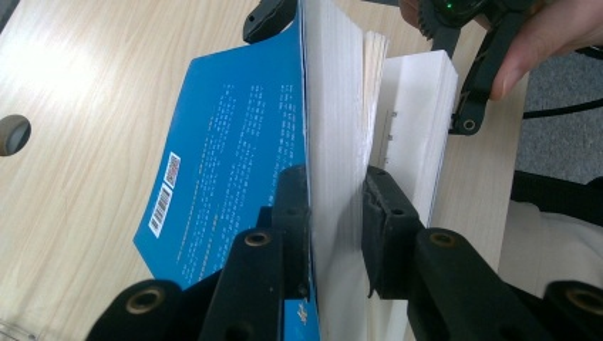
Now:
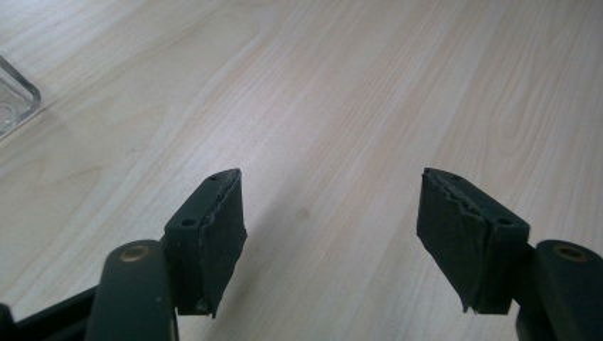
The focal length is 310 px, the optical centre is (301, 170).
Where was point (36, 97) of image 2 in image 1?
out of view
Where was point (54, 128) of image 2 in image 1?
out of view
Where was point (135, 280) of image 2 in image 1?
on the gripper
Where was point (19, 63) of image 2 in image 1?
out of view
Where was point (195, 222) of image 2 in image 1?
on the gripper
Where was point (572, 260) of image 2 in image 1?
on the gripper
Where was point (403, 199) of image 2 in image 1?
out of view
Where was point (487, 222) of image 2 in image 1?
on the gripper
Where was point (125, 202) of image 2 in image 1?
out of view
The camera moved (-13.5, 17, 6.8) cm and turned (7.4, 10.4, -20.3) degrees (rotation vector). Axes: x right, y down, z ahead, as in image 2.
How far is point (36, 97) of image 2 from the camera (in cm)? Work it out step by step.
Same point in image 1: out of view, so can't triangulate
Depth ~ 14.2 cm
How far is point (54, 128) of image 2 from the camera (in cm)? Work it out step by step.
Same point in image 1: out of view, so can't triangulate
Depth ~ 13.9 cm
